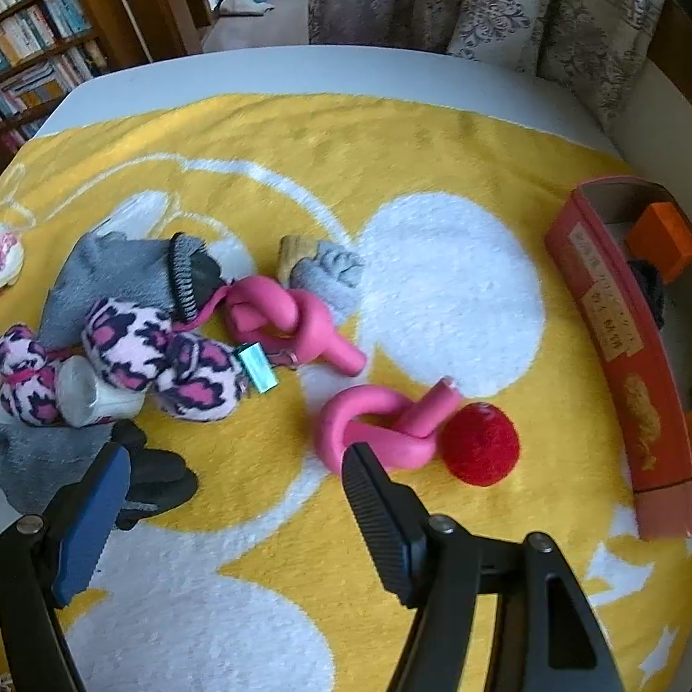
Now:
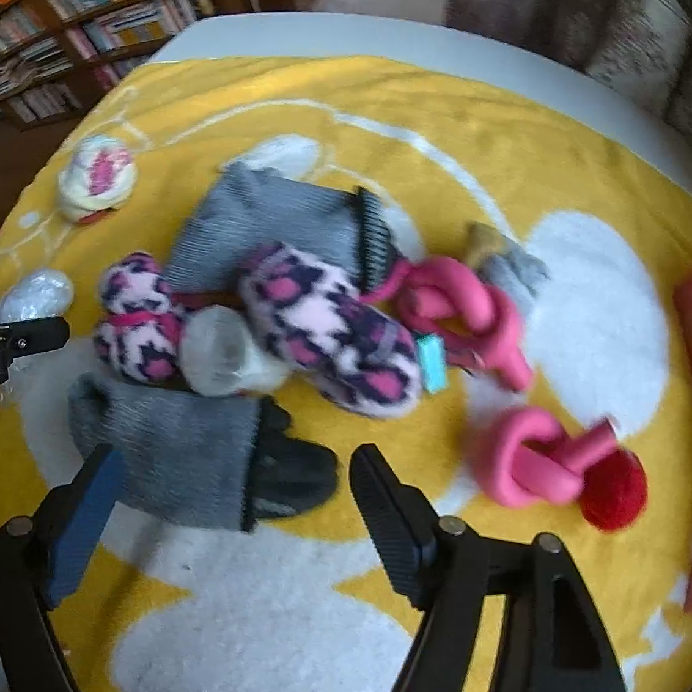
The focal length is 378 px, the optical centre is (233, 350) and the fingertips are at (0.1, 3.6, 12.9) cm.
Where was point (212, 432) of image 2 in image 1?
[79, 452]
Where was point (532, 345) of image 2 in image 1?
[370, 329]
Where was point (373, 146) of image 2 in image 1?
[214, 185]
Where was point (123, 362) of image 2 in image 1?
[20, 412]
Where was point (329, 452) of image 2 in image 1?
[178, 456]
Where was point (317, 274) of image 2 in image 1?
[131, 318]
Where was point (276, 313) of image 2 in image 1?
[102, 355]
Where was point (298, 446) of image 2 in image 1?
[153, 455]
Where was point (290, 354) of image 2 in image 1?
[121, 383]
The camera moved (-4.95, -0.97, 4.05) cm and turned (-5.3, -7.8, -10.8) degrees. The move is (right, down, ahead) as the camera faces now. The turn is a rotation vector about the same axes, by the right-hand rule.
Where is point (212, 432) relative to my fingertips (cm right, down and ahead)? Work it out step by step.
Same point in image 1: (79, 452)
Lens distortion: too large to triangulate
Depth by eye: about 13.9 cm
Right of the camera = (x - centre x) * depth / focal length = (212 - 233) * 13.9 / 378 = -0.8 cm
Down from the camera = (y - centre y) * depth / focal length = (432 - 350) * 13.9 / 378 = 3.0 cm
From the fingertips = (right, down, depth) - fingertips = (-0.8, 3.0, 13.9) - (0.1, 3.6, 12.9) = (-0.9, -0.6, 1.0) cm
Between the fingers? maybe
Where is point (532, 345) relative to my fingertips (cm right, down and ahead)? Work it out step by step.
Same point in image 1: (370, 329)
Lens distortion: too large to triangulate
Depth by eye: about 15.2 cm
Right of the camera: about 15.7 cm
Down from the camera: about -0.3 cm
From the fingertips = (right, down, depth) - fingertips = (15.7, -0.3, 15.2) - (0.1, 3.6, 12.9) = (15.6, -3.9, 2.3) cm
Between the fingers? no
